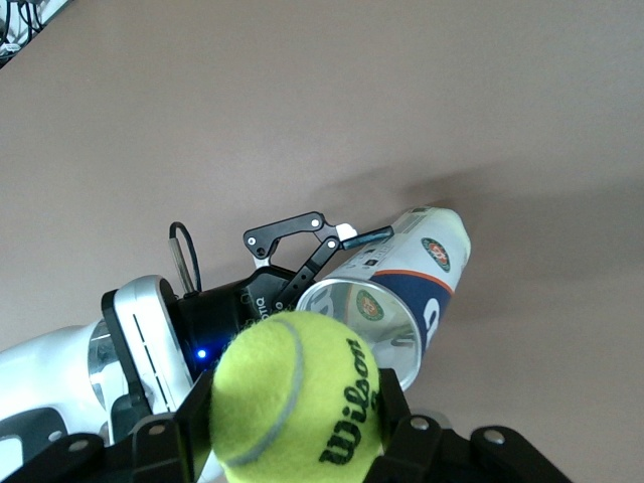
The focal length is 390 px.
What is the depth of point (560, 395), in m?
0.384
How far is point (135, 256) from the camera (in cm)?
62.1
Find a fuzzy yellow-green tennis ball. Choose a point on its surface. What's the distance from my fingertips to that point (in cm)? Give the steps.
Where the fingertips would meet: at (298, 384), depth ≈ 16.4 cm
Fuzzy yellow-green tennis ball: at (294, 404), depth ≈ 12.3 cm
Forward = object depth - fingertip depth = 12.3 - 16.4 = -4.1 cm
Right of the fingertips ≈ 0.1 cm
Down from the fingertips ≈ -0.9 cm
Straight-line distance = sqrt(forward^2 + right^2 + down^2) = sqrt((-4.1)^2 + 0.1^2 + (-0.9)^2) = 4.2 cm
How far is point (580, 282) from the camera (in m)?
0.347
